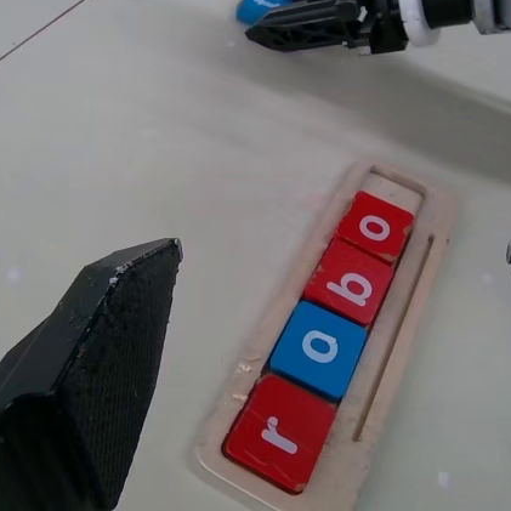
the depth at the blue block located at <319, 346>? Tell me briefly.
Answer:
191 mm or so.
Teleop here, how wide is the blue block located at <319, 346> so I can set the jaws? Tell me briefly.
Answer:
My estimate is 31 mm.
